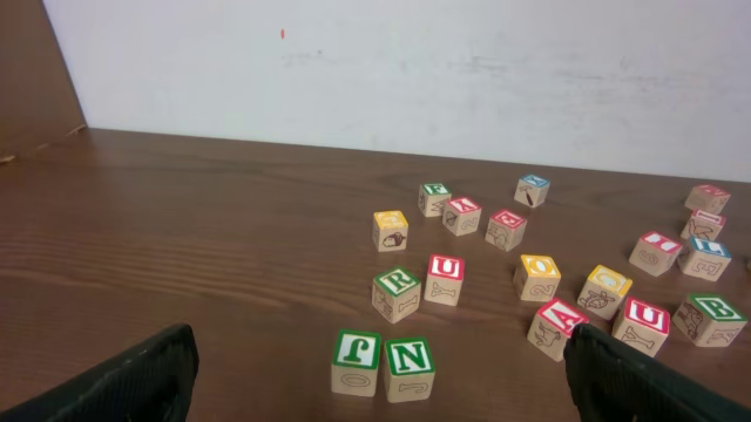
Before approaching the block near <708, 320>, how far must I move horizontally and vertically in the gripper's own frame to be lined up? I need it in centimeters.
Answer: The sideways and vertical offset from the gripper's axis to the block near <708, 320> is 26 centimeters to the right and 14 centimeters down.
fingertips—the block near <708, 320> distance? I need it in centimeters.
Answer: 34 centimeters, roughly.
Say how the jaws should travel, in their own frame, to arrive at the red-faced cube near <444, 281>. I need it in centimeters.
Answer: The gripper should go 6 centimeters to the right, 12 centimeters down and 19 centimeters forward.
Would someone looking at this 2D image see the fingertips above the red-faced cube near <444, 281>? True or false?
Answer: False.
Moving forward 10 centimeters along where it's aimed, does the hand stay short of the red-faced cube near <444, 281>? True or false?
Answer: true
